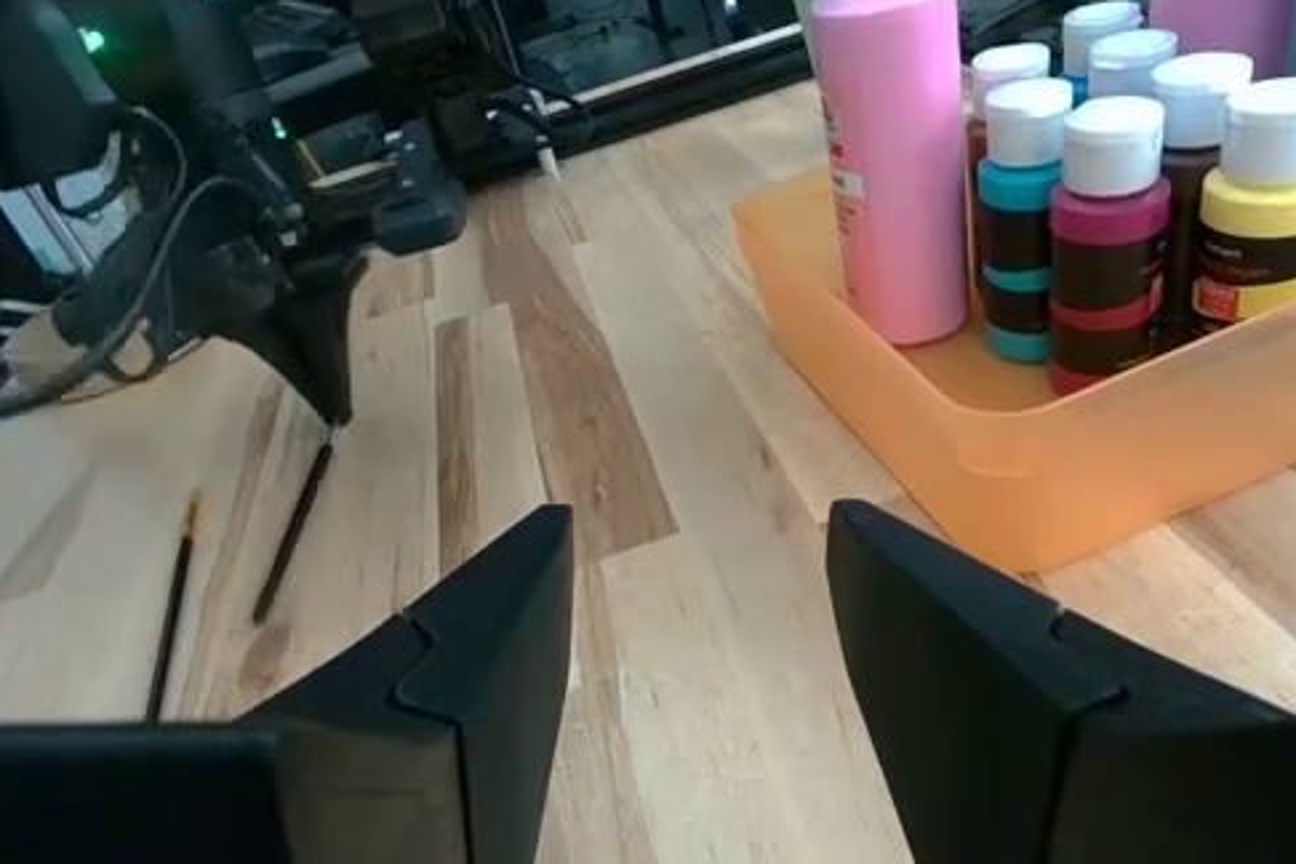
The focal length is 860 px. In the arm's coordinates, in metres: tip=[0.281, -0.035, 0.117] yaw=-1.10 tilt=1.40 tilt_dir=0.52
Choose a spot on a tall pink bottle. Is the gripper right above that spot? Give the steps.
Tall pink bottle: pixel (886, 22)
Going straight down, the gripper lands: below the image
Error right in the image ≈ 0.079 m
Error up in the image ≈ 0.222 m
Image right, in the arm's axes = (cos(yaw), sin(yaw)) = (cos(-1.10), sin(-1.10)) = (0.454, -0.891)
Image up, in the arm's axes = (-sin(yaw), cos(yaw)) = (0.891, 0.454)
Move = error right × image right + error up × image up = 0.079 × (0.454, -0.891) + 0.222 × (0.891, 0.454) = (0.234, 0.030) m
New position = tip + move = (0.281, -0.035) + (0.234, 0.030) = (0.515, -0.005) m
Length of the move = √(0.234² + 0.030²) = 0.236 m
Lined up (within 0.02 m)? 0.236 ≥ 0.02, so no
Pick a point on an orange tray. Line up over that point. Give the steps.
Orange tray: pixel (1038, 473)
Going straight down, the gripper lands: below the image
Error right in the image ≈ 0.074 m
Error up in the image ≈ 0.095 m
Image right, in the arm's axes = (cos(yaw), sin(yaw)) = (cos(-1.10), sin(-1.10)) = (0.454, -0.891)
Image up, in the arm's axes = (-sin(yaw), cos(yaw)) = (0.891, 0.454)
Move = error right × image right + error up × image up = 0.074 × (0.454, -0.891) + 0.095 × (0.891, 0.454) = (0.118, -0.023) m
New position = tip + move = (0.281, -0.035) + (0.118, -0.023) = (0.399, -0.058) m
Length of the move = √(0.118² + (-0.023)²) = 0.120 m
Lined up before the move (within 0.02 m)? 0.120 ≥ 0.02, so no
